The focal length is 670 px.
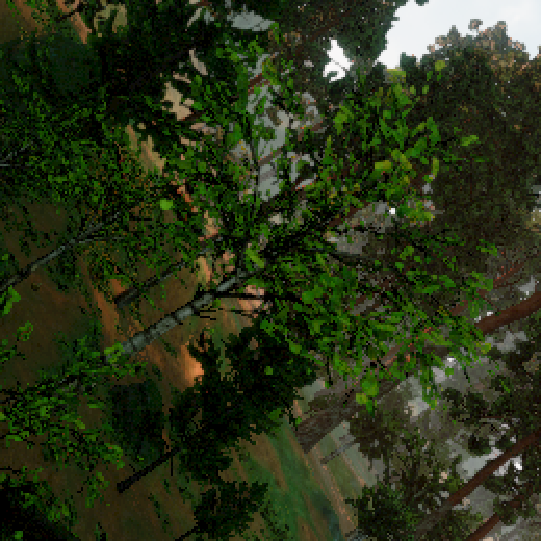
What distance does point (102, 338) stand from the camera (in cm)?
2661

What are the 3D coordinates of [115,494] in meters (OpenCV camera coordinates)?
(-4.86, 6.68, 22.47)

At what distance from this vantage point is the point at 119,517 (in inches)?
864

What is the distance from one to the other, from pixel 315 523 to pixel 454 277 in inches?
877

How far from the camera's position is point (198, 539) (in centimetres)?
2395

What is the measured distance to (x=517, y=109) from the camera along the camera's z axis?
166 ft

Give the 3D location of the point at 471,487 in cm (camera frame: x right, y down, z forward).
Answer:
(1279, 1320, 4613)

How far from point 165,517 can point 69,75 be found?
18911mm

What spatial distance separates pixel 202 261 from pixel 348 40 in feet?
69.1

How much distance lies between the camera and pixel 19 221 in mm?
26028

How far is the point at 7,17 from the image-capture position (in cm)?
2793

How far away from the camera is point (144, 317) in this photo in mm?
36339

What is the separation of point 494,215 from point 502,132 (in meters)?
6.55

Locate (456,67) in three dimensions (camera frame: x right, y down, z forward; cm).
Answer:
(1354, -1494, 4658)

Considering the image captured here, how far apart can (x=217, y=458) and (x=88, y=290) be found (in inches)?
370

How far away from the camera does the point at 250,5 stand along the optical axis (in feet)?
84.7

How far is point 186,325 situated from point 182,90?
18921 mm

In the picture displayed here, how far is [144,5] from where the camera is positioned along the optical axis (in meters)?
24.4
